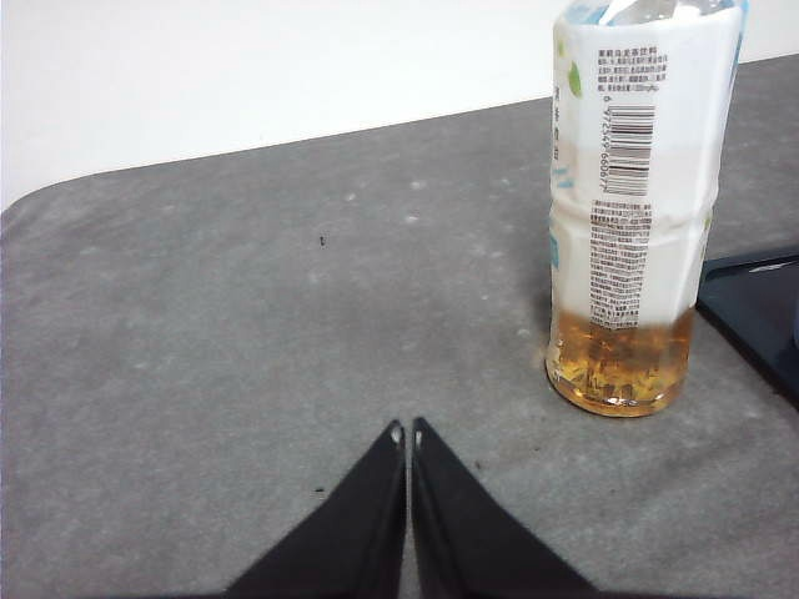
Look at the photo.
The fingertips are 5 in off the table.
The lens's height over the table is 8 in.
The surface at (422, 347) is 0 in above the table.
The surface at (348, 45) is 4 in above the table.
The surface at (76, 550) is 0 in above the table.
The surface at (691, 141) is 5 in above the table.
